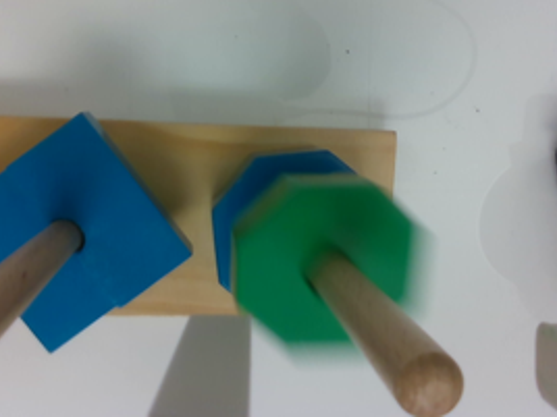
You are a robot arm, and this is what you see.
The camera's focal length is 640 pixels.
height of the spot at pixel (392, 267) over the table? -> About 93 millimeters.
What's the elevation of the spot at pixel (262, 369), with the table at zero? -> About 0 millimeters.
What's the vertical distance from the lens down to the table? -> About 300 millimeters.
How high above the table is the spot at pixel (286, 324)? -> About 95 millimeters.
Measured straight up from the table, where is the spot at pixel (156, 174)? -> About 18 millimeters.
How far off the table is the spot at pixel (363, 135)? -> About 18 millimeters.
